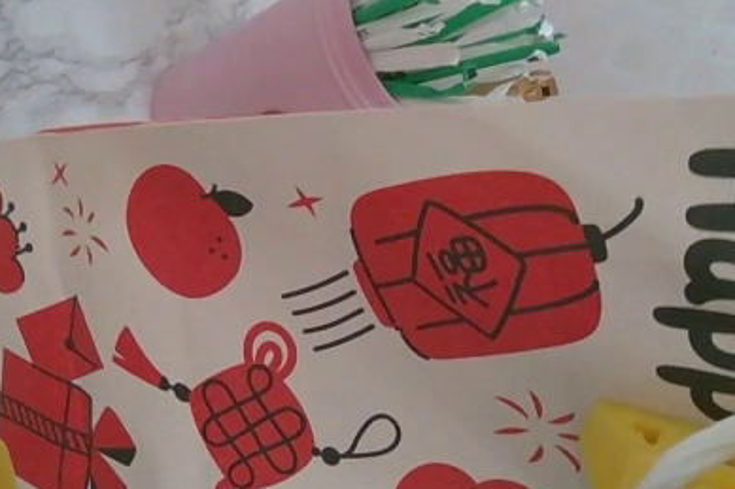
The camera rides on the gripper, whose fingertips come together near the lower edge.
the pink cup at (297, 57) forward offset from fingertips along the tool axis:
12.9 inches
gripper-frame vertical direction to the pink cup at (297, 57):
Down
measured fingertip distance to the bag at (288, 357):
3.7 inches
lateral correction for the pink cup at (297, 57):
Left
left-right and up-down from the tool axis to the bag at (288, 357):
Left 0.3 inches and down 1.7 inches
